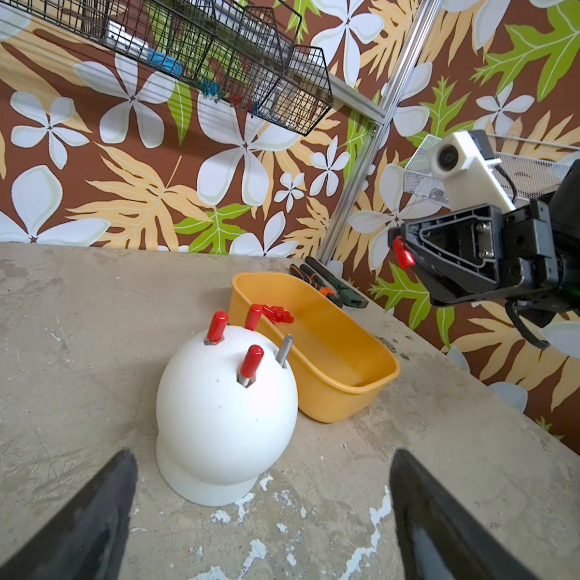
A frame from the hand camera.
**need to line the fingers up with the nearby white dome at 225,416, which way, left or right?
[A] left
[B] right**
A

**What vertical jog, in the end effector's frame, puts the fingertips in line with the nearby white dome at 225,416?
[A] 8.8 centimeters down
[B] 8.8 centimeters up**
A

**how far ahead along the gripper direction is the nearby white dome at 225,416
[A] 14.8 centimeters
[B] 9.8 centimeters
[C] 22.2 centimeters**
B

